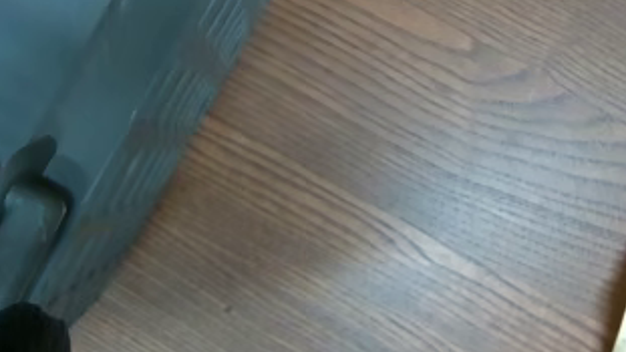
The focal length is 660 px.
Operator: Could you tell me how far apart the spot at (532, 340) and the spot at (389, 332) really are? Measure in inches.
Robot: Roughly 3.5 inches.
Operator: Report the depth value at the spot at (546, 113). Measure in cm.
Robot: Maybe 40.4 centimeters.
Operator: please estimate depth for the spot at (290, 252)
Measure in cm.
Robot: Depth: 41.0 centimeters.
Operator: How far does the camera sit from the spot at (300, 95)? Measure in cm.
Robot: Around 40.9 centimeters.
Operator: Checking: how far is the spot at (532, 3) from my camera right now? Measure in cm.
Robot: Estimated at 40.4 centimeters.
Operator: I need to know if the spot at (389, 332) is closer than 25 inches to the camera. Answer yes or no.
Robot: yes
